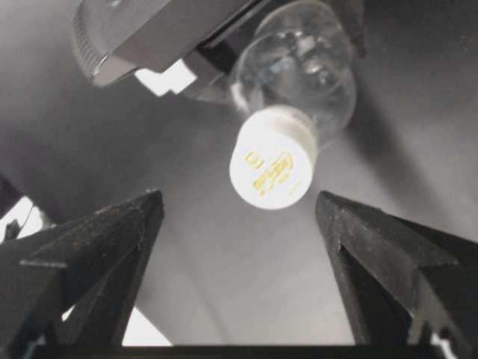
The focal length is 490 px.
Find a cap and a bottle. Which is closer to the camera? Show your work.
Cap: at (276, 151), depth ≈ 17.7 cm
Bottle: at (293, 84), depth ≈ 22.9 cm
Depths: 17.7 < 22.9
Closer to the camera: cap
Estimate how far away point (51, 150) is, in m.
0.43
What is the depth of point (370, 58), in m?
0.34
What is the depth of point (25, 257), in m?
0.09
